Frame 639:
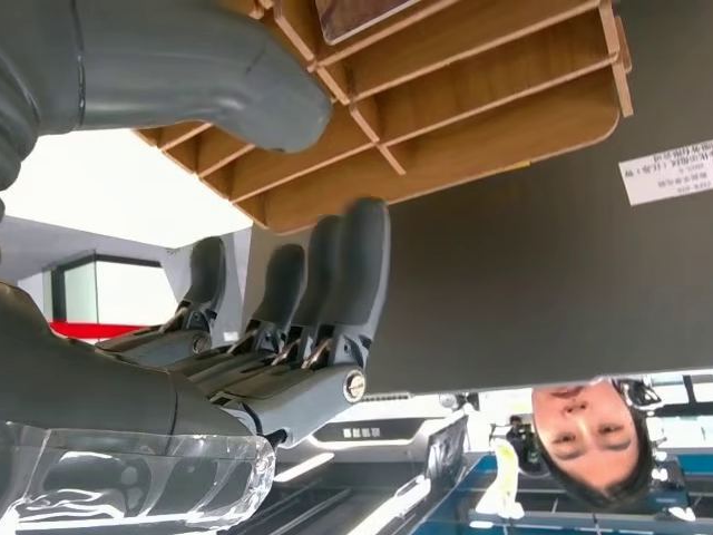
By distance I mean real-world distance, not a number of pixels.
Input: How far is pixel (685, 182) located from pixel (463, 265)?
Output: Around 12.5 cm.
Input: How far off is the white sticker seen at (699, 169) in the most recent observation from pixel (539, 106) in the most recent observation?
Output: Around 11.6 cm.
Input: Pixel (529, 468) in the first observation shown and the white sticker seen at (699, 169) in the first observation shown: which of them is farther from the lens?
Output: Pixel (529, 468) in the first observation shown.
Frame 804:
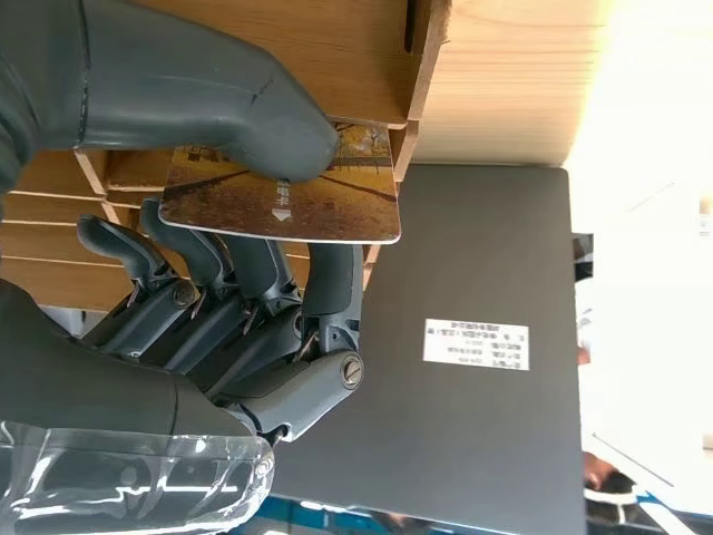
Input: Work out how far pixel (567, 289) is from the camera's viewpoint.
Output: Around 32.6 cm.
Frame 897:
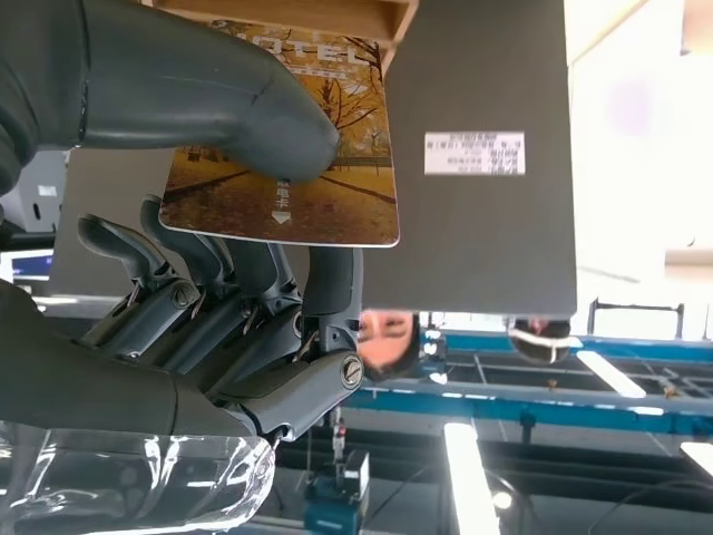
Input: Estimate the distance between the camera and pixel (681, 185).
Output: Around 56.2 cm.
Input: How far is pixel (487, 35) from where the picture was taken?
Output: Around 34.3 cm.
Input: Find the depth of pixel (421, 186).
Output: Around 32.4 cm.
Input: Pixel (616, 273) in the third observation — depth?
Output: Around 47.3 cm.
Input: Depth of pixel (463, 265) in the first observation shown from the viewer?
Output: Around 30.7 cm.
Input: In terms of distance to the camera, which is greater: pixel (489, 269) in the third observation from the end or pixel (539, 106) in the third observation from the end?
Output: Pixel (489, 269) in the third observation from the end.
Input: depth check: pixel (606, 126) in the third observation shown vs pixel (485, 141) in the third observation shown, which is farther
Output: Pixel (606, 126) in the third observation shown.
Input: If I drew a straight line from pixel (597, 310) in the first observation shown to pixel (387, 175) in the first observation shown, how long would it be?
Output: Around 13.3 cm.
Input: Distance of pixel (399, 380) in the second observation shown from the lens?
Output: Around 31.5 cm.
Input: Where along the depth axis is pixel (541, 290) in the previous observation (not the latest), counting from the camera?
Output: Around 32.9 cm.
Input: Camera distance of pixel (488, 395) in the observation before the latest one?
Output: Around 30.4 cm.
